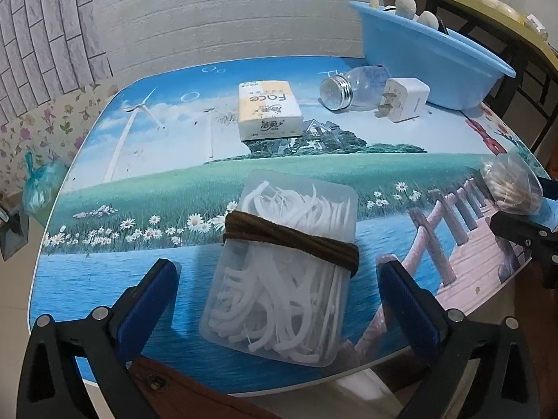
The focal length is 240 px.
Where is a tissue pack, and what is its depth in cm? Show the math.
Pixel: (268, 114)
Edges: (238, 112), (299, 106)
Span in pixels = √((299 - 238)² + (112 - 106)²) = 61 px
Actual span ≈ 4.5 cm
Distance from the camera = focal length · actual span / span in pixels = 240 · 4.5 / 61 = 17.7 cm
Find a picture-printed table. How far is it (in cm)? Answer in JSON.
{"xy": [158, 197], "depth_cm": 14.4}
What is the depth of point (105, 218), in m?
0.13
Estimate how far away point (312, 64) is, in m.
0.29
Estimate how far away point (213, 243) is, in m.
0.12
